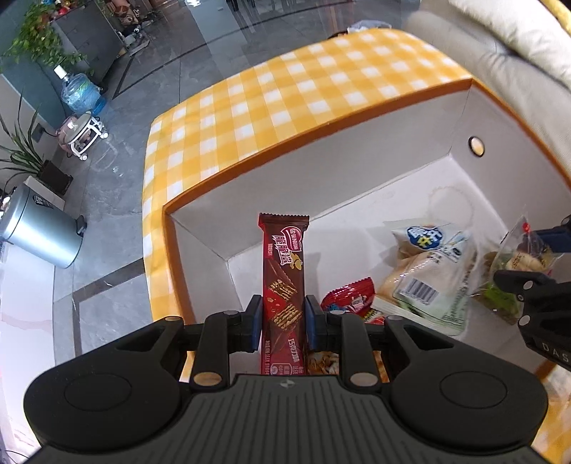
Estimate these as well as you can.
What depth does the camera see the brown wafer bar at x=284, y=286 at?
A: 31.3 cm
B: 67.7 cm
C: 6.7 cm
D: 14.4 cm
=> D: 14.4 cm
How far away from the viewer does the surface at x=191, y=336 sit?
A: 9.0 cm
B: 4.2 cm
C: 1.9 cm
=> A: 9.0 cm
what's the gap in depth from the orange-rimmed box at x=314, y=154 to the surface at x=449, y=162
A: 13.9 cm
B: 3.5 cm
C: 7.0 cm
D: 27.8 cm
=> C: 7.0 cm
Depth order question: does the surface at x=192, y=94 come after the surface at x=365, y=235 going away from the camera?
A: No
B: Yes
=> B: Yes
